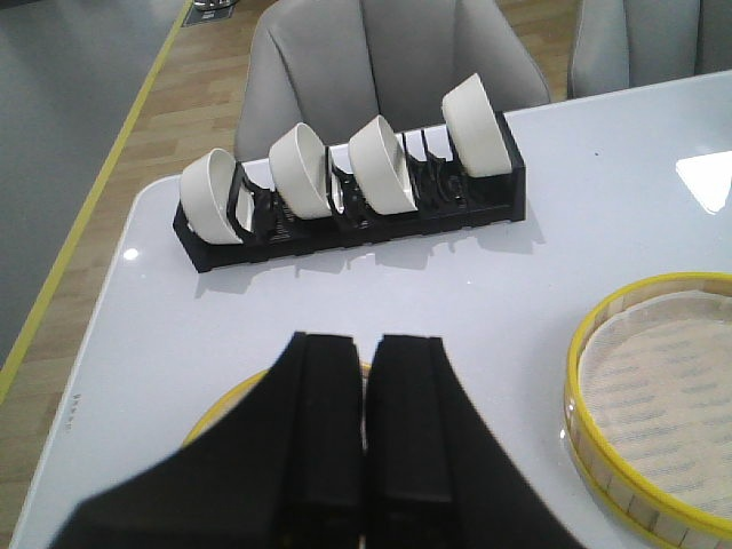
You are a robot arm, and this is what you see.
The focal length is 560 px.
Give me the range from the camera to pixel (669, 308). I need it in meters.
0.494 metres
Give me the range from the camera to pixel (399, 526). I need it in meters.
0.071 metres
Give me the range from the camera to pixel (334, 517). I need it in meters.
0.071 metres
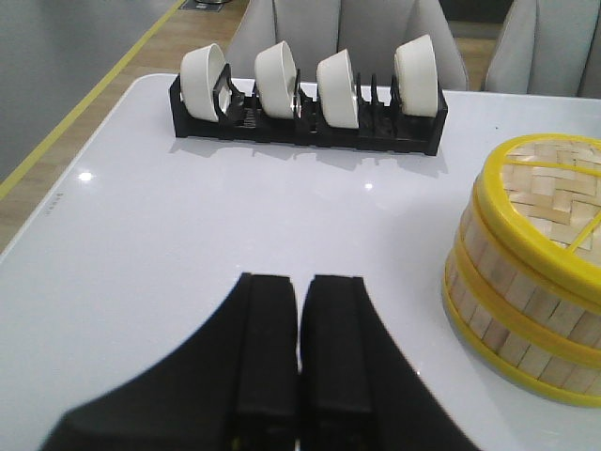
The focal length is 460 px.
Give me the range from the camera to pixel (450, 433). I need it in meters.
0.068 metres
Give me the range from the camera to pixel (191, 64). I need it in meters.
0.671 metres
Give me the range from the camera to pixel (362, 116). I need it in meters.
0.736 metres
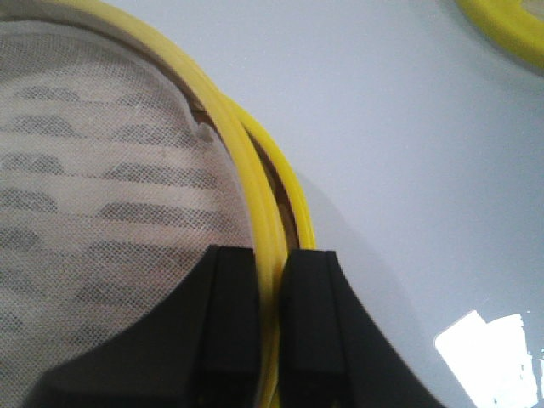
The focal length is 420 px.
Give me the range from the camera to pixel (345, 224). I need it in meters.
0.247 metres
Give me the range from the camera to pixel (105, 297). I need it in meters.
0.146 metres
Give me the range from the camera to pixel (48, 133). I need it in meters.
0.165 metres
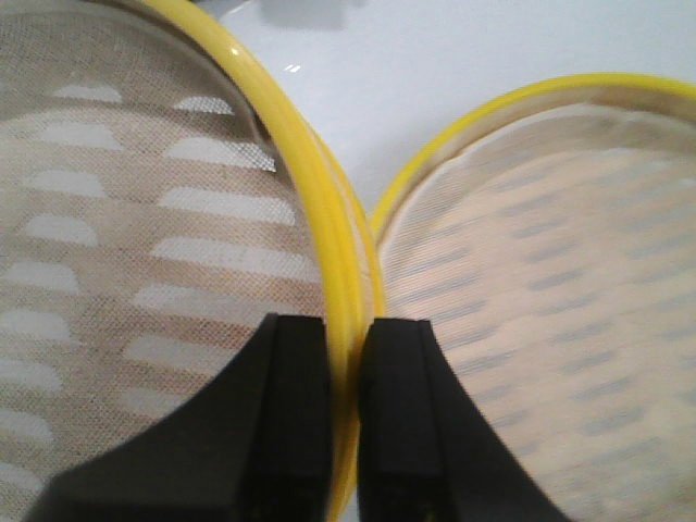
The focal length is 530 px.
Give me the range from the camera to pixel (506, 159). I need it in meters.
0.279 metres
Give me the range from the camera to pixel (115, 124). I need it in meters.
0.164 metres
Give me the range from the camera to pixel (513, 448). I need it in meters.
0.245 metres
